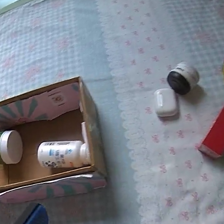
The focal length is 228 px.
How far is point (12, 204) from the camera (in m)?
0.414
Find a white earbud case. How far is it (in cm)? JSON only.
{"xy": [165, 103], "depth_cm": 43.2}
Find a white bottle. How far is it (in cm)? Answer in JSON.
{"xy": [62, 153], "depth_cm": 38.8}
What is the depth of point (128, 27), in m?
0.521
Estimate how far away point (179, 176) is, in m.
0.402
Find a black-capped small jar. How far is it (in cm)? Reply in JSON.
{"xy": [182, 78], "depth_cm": 41.1}
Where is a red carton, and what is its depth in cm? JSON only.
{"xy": [222, 129], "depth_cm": 38.5}
